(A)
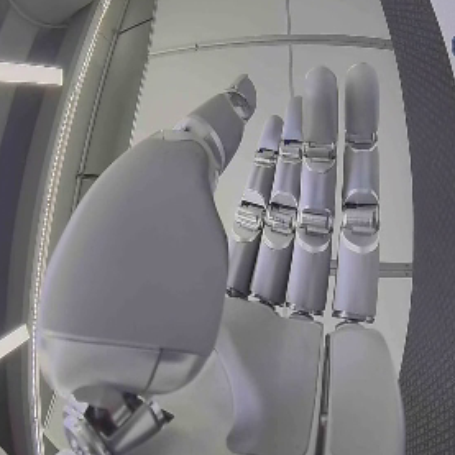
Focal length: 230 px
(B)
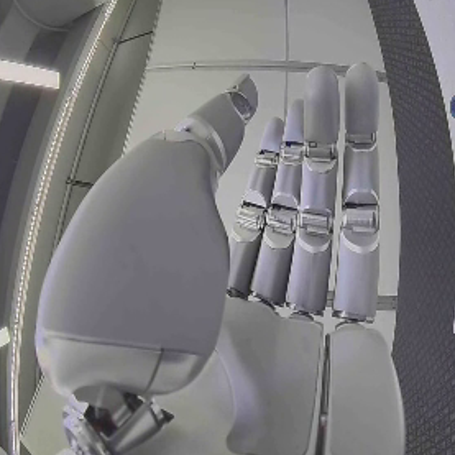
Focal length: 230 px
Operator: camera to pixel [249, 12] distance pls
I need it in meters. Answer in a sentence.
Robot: Pixel [249, 12] sits 0.978 meters from the camera.
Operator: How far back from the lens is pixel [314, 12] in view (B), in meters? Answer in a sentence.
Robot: The scene depth at pixel [314, 12] in view (B) is 0.881 meters.
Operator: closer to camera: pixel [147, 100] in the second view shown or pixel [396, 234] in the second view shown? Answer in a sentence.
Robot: The nearer to the camera, of pixel [147, 100] in the second view shown and pixel [396, 234] in the second view shown, is pixel [396, 234] in the second view shown.
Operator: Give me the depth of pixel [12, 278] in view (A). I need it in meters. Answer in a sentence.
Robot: As far as I can tell, pixel [12, 278] in view (A) is 1.151 meters from the camera.
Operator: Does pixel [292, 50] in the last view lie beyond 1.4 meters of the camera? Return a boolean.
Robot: false
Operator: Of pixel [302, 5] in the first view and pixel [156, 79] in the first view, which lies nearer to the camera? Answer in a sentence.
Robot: Of pixel [302, 5] in the first view and pixel [156, 79] in the first view, the camera is closer to pixel [302, 5] in the first view.
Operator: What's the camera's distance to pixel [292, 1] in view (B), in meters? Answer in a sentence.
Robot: Looking through the camera, pixel [292, 1] in view (B) is about 0.909 meters away.
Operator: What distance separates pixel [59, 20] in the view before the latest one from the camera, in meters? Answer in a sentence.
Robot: The distance from the camera to pixel [59, 20] in the view before the latest one is 1.078 meters.
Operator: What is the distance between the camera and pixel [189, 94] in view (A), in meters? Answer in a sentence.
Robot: From where the picture was taken, pixel [189, 94] in view (A) is about 1.040 meters away.
